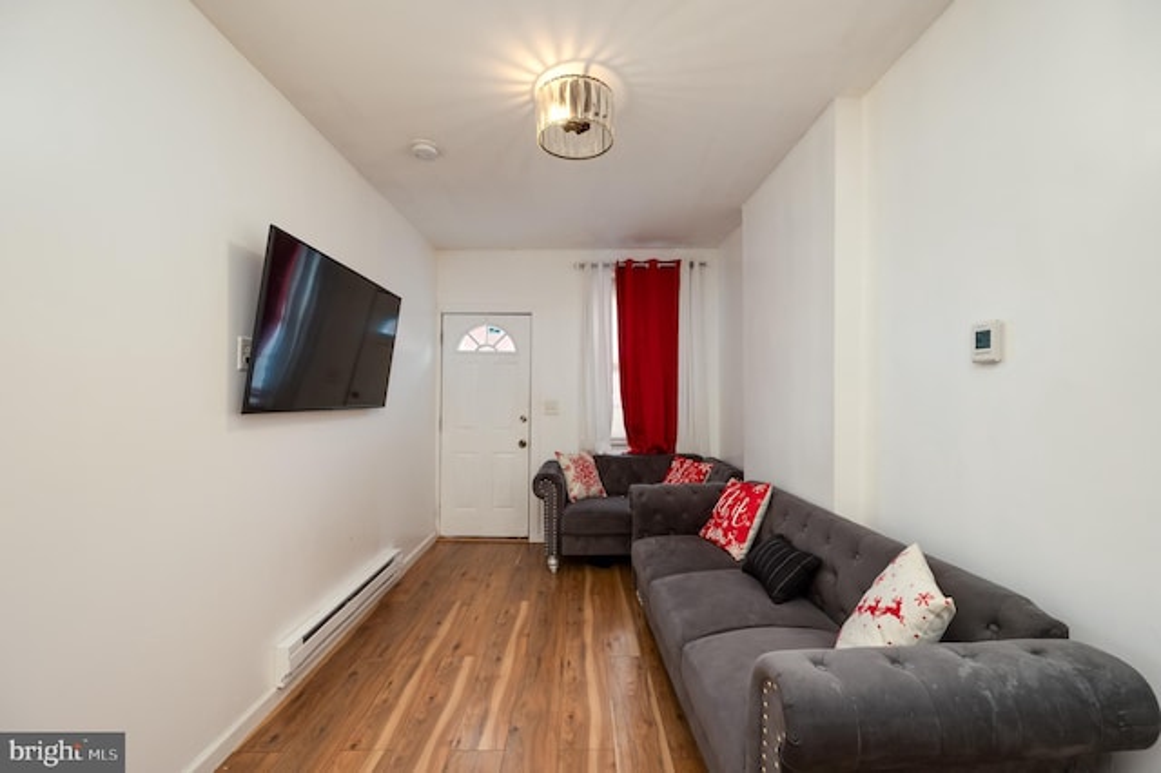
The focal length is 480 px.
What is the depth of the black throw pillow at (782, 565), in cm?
208.4
